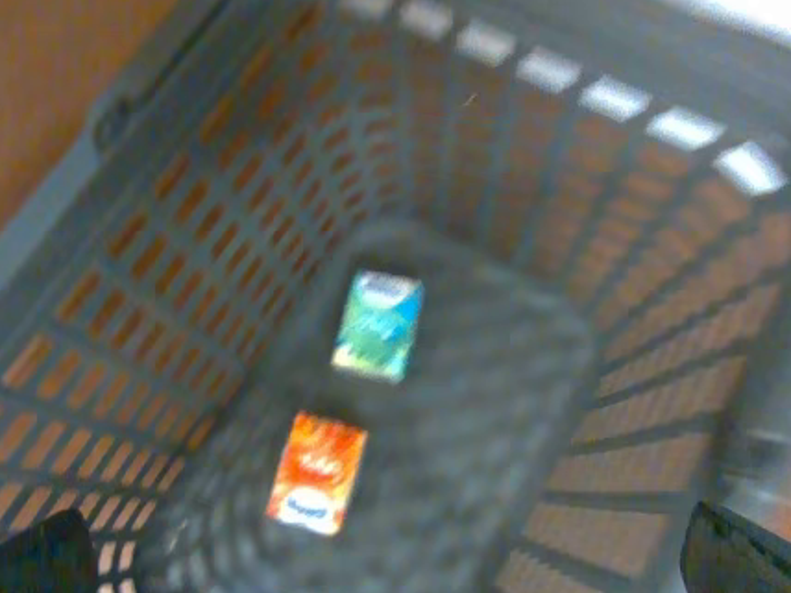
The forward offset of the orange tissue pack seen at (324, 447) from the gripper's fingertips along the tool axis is 10.8 in.
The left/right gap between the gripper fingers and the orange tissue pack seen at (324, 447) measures 1.9 in to the left.
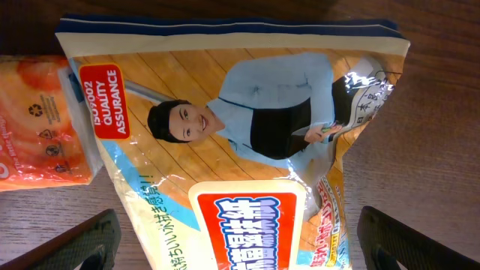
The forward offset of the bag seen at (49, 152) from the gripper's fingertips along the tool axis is 0.5 in.
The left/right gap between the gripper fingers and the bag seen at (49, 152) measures 3.0 in to the left.
